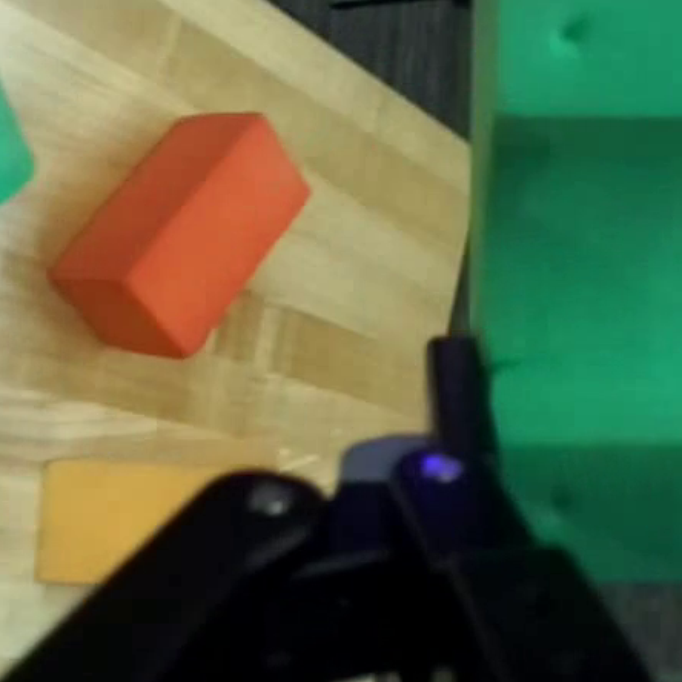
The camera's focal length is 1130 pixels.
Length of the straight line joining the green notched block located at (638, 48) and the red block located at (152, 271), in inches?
about 8 in

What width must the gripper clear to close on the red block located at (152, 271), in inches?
about 2 in

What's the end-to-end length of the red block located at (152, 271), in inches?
about 3 in

